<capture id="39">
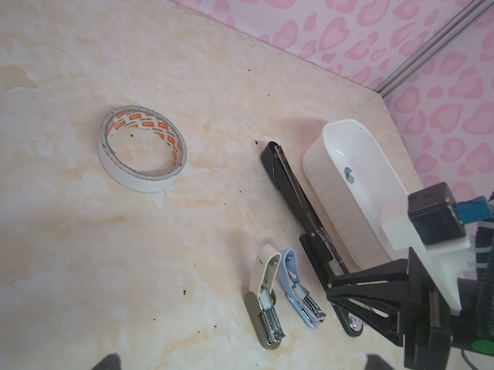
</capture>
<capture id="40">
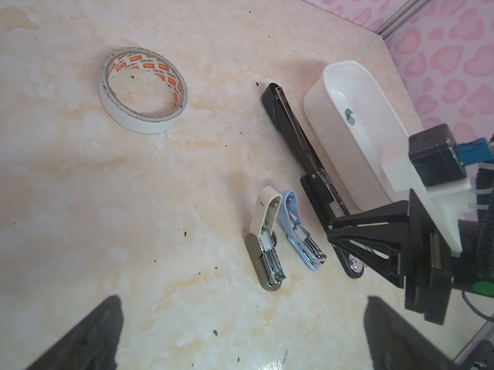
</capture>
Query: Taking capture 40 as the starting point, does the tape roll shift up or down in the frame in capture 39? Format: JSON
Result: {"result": "down"}
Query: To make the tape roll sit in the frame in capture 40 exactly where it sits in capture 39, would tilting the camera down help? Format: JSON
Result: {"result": "no"}
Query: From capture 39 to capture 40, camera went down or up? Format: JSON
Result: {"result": "down"}
